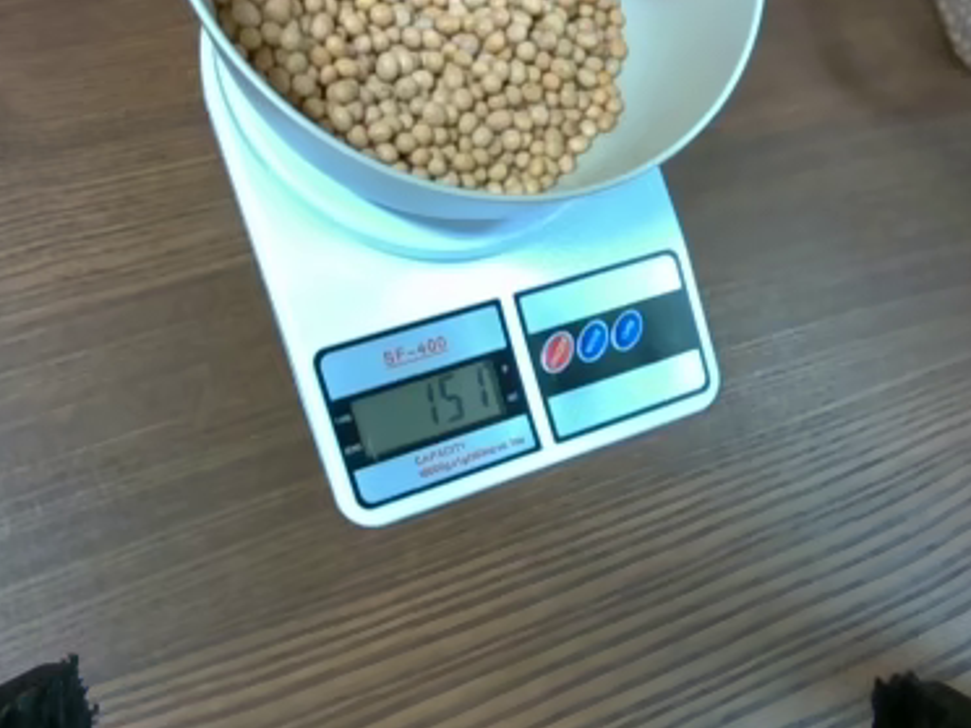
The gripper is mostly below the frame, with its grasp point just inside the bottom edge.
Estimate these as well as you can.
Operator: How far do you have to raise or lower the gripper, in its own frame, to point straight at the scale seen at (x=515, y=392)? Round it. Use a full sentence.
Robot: The up/down offset of the scale seen at (x=515, y=392) from the tool axis, in the tool frame, is 0.05 m down.
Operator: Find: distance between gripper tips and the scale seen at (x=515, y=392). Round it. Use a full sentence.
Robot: From the fingertips, the distance to the scale seen at (x=515, y=392) comes to 0.21 m.
